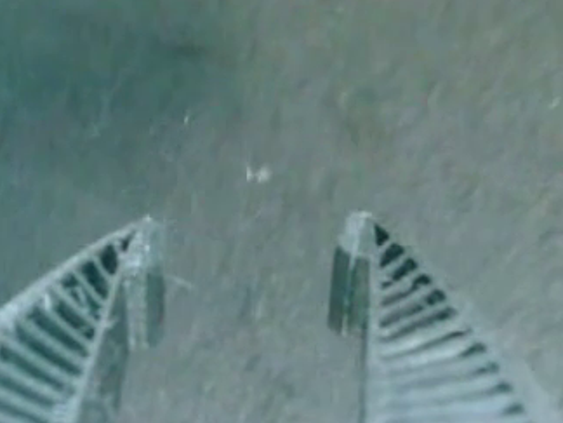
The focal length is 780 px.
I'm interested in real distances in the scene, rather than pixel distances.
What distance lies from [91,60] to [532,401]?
0.480 feet

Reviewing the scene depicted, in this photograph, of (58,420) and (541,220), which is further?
(541,220)

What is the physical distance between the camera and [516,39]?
0.21m

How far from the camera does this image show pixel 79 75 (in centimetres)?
20.2

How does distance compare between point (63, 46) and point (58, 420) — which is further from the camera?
point (63, 46)

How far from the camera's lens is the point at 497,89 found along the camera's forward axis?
20.9 cm

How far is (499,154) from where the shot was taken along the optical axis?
0.21 meters

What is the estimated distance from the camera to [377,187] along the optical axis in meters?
0.20

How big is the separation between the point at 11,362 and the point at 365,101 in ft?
0.43

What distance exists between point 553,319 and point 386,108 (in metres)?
0.07

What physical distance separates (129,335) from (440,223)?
0.10 metres

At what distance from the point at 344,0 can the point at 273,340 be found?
9.1 centimetres

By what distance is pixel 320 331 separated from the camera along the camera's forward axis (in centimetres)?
20.1

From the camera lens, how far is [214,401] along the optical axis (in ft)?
0.65

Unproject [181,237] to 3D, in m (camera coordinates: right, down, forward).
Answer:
(-0.026, 0.007, 0.201)

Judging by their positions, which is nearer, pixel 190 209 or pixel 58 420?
pixel 58 420

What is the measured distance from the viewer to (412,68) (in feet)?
0.68

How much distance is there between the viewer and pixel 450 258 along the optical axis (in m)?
0.20

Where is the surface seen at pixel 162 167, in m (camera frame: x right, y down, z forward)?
(-0.031, -0.011, 0.202)

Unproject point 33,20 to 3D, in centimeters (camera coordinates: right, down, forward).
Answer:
(-6.6, -5.1, 20.3)
